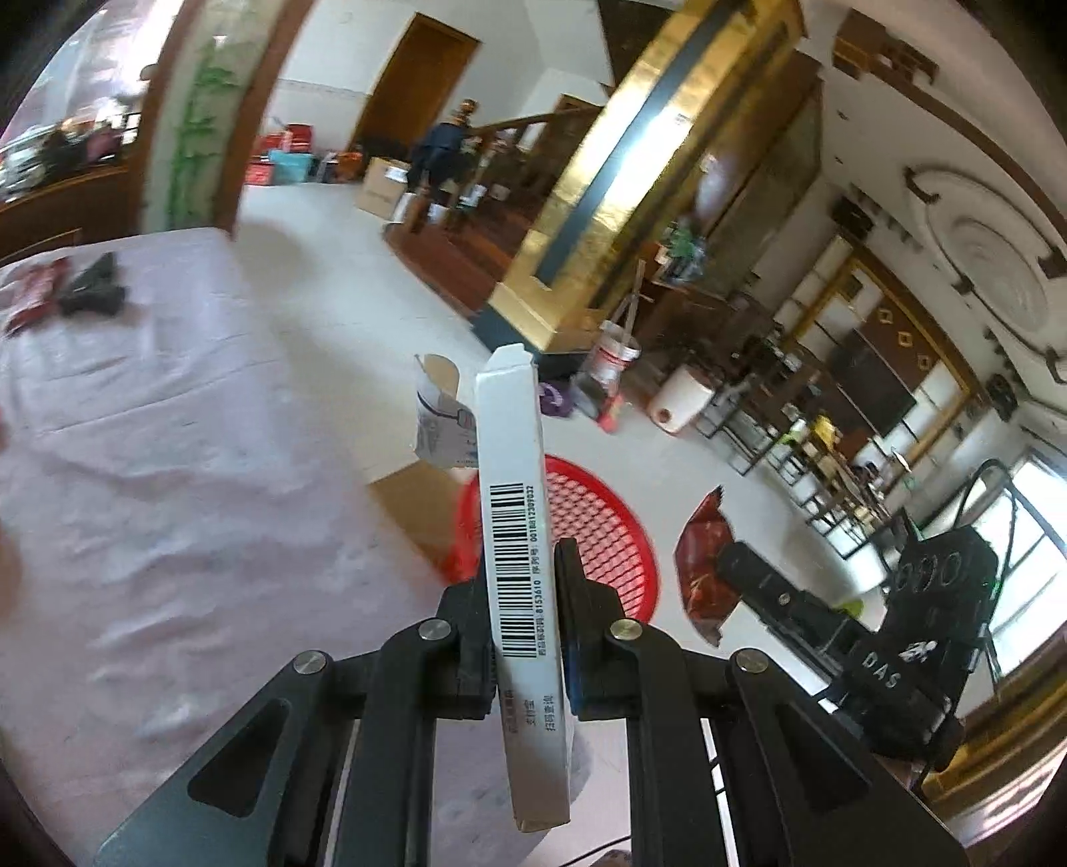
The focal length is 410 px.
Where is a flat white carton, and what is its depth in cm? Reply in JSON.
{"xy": [517, 507], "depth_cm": 8.2}
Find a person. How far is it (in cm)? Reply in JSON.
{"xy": [447, 153], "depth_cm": 220.3}
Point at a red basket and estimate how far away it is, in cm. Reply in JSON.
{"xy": [599, 526], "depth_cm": 43.8}
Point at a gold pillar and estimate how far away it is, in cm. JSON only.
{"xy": [599, 186], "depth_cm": 156.5}
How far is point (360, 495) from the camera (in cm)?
31.7
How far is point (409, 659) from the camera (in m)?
0.067
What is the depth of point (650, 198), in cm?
151.6
